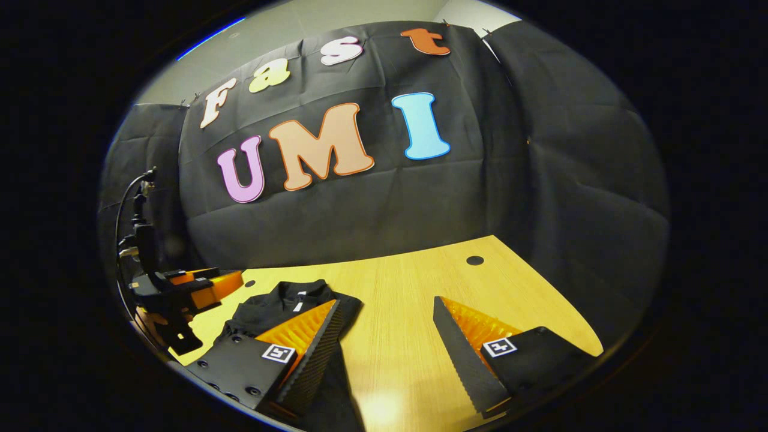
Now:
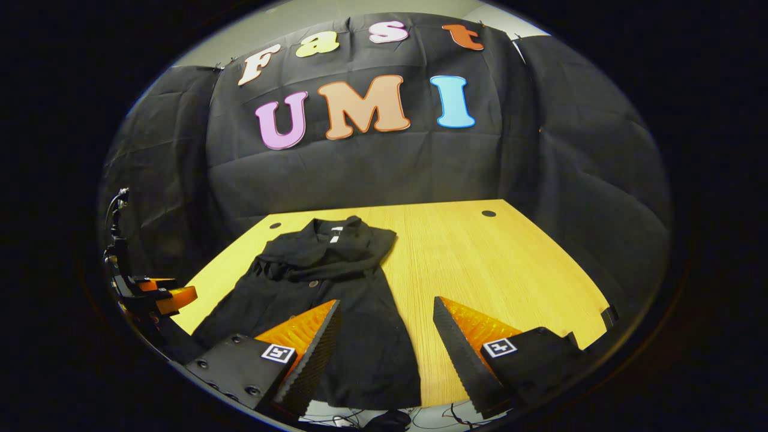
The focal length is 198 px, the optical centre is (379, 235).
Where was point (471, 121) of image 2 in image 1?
[446, 147]
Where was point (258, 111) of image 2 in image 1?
[219, 160]
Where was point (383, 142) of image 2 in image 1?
[347, 188]
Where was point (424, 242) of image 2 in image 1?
[392, 315]
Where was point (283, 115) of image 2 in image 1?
[242, 164]
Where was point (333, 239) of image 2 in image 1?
[298, 306]
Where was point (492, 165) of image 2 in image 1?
[477, 197]
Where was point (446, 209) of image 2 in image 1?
[425, 259]
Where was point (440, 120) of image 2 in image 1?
[408, 151]
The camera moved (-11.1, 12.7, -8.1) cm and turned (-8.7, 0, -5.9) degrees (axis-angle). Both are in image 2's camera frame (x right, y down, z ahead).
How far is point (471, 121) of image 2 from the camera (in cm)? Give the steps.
In image 1: (446, 147)
Lens distortion: too large to triangulate
Estimated depth ≈ 64.0 cm
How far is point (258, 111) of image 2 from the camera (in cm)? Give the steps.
In image 1: (219, 160)
Lens distortion: too large to triangulate
Estimated depth ≈ 66.5 cm
